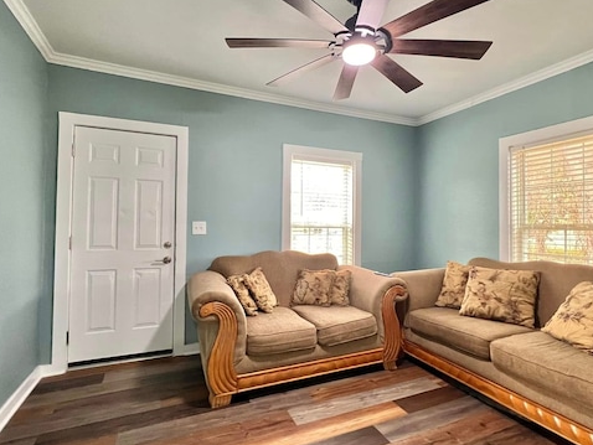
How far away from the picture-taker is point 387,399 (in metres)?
2.31

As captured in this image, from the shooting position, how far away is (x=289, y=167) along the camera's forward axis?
360cm

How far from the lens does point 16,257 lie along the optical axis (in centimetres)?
228

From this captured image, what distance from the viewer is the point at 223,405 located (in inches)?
89.2

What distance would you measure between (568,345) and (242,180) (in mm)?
2941

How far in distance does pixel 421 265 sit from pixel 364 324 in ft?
6.29

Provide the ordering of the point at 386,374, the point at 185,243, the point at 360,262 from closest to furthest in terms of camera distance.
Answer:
the point at 386,374, the point at 185,243, the point at 360,262

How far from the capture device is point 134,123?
304 cm

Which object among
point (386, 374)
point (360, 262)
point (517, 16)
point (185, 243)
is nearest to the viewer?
point (517, 16)

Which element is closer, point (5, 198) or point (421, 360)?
point (5, 198)

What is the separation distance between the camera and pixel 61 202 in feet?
9.28

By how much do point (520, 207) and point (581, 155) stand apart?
652 mm

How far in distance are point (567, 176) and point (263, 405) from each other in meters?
3.12

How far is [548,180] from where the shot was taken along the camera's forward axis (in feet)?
9.42

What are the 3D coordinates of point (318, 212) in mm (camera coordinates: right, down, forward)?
(260, -115, 3765)

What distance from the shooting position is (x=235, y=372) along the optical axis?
90.2 inches

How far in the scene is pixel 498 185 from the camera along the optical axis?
10.7ft

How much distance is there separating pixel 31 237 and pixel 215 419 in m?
1.93

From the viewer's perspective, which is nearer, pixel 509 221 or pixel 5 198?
pixel 5 198

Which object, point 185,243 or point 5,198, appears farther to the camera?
point 185,243

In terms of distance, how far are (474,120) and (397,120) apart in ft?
3.10

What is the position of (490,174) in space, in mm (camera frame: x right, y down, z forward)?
(2043, -507, 3337)

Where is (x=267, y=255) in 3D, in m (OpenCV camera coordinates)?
(-0.29, 0.34, 3.31)
